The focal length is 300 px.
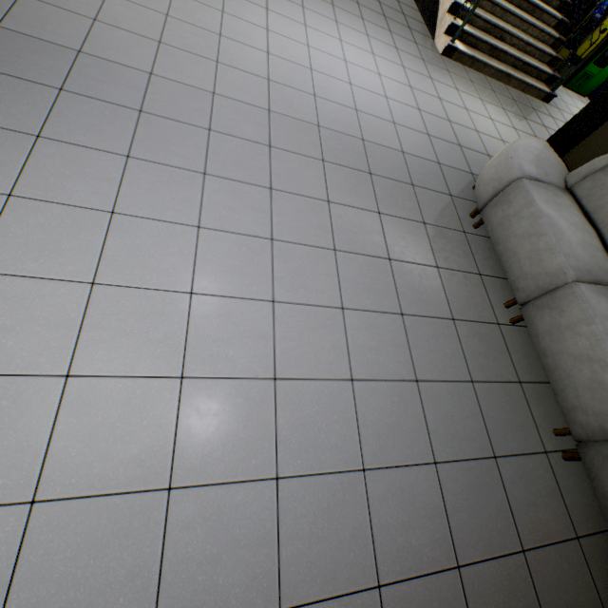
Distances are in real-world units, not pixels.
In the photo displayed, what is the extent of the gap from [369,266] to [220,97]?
200cm

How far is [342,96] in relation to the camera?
3428 mm

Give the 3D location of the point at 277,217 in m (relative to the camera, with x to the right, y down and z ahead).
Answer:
(-0.20, -0.66, 2.31)

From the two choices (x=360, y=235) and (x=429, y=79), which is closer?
(x=360, y=235)

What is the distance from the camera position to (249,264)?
2035 mm

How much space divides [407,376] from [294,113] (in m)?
2.64

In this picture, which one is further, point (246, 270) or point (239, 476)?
point (246, 270)

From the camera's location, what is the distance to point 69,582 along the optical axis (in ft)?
3.77

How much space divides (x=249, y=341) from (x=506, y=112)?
19.5 feet

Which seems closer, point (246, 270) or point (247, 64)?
point (246, 270)

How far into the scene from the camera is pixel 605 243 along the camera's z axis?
2559mm

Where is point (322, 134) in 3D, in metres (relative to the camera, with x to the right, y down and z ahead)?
(0.18, -1.66, 2.97)

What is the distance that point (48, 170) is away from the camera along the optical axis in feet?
6.04

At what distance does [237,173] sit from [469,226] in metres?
2.38

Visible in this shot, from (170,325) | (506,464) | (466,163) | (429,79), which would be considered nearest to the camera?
(170,325)

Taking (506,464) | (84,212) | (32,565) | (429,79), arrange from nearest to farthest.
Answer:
(32,565), (84,212), (506,464), (429,79)

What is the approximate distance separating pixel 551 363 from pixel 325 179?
233cm

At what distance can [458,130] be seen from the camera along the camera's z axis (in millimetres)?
4078

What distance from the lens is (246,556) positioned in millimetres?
1361

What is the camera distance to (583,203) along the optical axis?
2729 mm

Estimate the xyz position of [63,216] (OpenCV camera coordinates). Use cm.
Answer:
(-139, -51, 175)

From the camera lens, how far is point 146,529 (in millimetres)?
1287

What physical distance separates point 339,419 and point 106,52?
3315 mm
